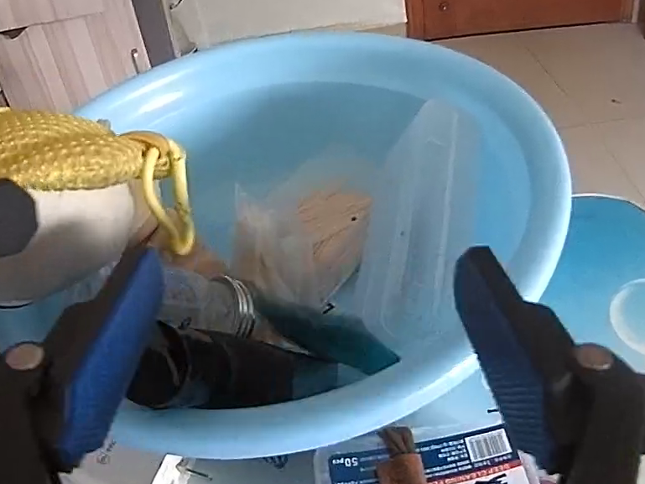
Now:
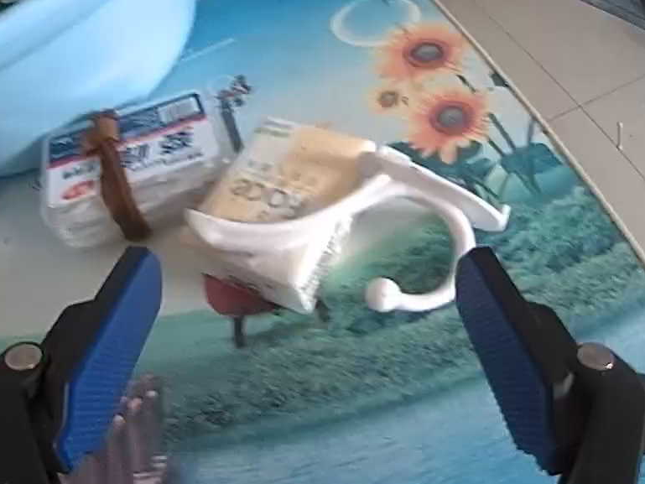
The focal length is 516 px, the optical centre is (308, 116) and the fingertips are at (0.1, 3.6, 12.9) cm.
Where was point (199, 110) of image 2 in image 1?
[511, 450]
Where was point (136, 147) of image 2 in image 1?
out of view
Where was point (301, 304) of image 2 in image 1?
out of view
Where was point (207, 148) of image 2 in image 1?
out of view
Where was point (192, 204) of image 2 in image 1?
out of view
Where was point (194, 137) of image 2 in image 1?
out of view
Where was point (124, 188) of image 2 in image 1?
out of view
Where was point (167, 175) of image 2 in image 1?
out of view
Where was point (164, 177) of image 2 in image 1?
out of view
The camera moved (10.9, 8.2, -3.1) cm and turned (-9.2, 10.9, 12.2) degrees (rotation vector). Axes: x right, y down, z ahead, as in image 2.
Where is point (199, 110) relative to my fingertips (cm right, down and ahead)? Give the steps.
Same point in image 1: (511, 450)
Lens distortion: too large to triangulate
Estimated depth ~ 20.8 cm
Right of the camera = (x - centre x) * depth / focal length = (199 - 308) * 20.8 / 516 = -4.4 cm
Down from the camera = (y - centre y) * depth / focal length = (110 - 116) * 20.8 / 516 = -0.2 cm
Offset = (right, down, depth) - fingertips = (-4.4, -0.2, 20.8) - (0.1, 3.6, 12.9) = (-4.5, -3.8, 7.9) cm
Would the fingertips close on that exact spot? no
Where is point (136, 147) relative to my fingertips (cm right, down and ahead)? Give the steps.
Same point in image 1: out of view, so can't triangulate
Estimated depth ~ 19.3 cm
Right of the camera ~ -6.7 cm
Down from the camera ~ 1.2 cm
Offset = (right, down, depth) - fingertips = (-6.7, 1.2, 19.3) - (0.1, 3.6, 12.9) = (-6.8, -2.4, 6.4) cm
Would the fingertips close on that exact spot? no
